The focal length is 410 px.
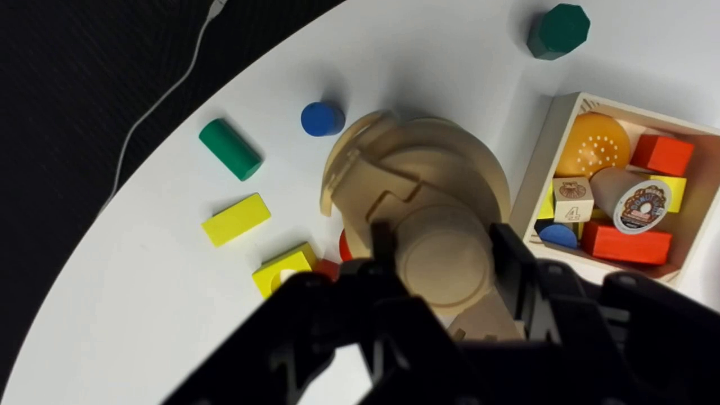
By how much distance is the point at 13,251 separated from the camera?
1.381 metres

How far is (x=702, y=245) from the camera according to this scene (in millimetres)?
391

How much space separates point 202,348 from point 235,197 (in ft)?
0.607

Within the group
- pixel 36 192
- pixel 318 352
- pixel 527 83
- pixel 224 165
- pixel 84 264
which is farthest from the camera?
pixel 36 192

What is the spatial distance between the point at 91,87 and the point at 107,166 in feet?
0.778

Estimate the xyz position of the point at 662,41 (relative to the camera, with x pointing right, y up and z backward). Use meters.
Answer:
(0.261, 0.142, -0.361)

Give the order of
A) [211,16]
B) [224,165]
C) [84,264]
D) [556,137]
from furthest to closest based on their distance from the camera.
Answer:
1. [211,16]
2. [84,264]
3. [224,165]
4. [556,137]

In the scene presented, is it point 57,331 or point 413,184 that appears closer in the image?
point 413,184

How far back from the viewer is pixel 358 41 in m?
0.392

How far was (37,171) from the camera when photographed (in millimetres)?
1306

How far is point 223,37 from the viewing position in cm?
115.7

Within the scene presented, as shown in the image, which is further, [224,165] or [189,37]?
[189,37]

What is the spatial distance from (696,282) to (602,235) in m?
0.133

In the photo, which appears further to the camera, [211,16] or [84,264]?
[211,16]

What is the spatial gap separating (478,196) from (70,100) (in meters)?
1.447

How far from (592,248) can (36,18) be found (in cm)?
154.5

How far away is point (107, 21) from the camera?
1.182 meters

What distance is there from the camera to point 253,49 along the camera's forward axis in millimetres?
1155

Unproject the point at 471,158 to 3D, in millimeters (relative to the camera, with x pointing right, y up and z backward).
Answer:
(52, 21, -198)

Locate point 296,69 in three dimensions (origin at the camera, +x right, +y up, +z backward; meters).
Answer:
(-0.065, 0.131, -0.402)

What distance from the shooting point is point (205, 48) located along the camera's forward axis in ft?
3.834

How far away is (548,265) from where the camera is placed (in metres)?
0.128

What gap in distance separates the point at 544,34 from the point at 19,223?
1.645 metres
